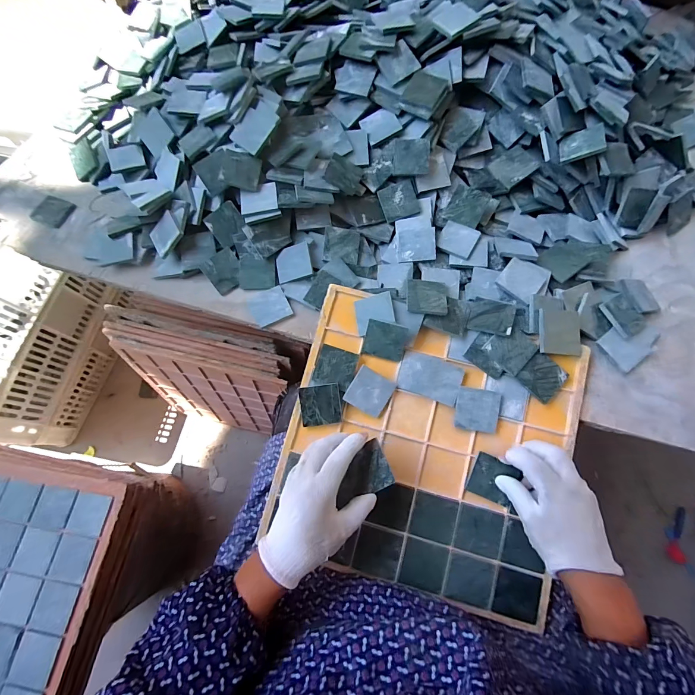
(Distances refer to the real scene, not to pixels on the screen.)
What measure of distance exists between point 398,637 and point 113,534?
38.2cm

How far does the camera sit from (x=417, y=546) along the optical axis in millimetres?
386

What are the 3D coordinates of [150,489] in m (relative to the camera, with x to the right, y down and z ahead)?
(-0.289, 0.208, 0.489)

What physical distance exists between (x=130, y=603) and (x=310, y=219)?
66.4 centimetres

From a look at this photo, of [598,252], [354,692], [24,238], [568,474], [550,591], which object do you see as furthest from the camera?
[24,238]

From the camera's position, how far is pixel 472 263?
43.8 centimetres

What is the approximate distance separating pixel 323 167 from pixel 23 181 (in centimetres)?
47.6

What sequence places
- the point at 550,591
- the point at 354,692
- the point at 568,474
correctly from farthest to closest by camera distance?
the point at 550,591 > the point at 568,474 > the point at 354,692

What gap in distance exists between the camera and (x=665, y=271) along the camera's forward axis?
1.500 feet

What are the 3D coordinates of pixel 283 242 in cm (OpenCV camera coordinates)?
(-8.8, -14.4, 45.9)

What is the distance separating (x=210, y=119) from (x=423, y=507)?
0.576m

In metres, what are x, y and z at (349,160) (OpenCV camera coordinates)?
(0.003, -0.263, 0.466)

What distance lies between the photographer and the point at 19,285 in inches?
23.62

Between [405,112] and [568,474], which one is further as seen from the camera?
[405,112]

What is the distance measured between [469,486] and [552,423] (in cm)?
12.3

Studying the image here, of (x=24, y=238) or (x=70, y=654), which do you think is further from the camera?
(x=24, y=238)

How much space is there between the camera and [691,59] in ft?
1.916

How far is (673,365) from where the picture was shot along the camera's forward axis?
1.357 ft

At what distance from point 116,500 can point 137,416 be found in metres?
0.467

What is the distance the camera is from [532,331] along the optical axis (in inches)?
15.86

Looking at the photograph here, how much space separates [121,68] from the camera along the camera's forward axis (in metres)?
0.543

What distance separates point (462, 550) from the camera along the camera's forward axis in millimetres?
378

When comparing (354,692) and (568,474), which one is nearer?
(354,692)
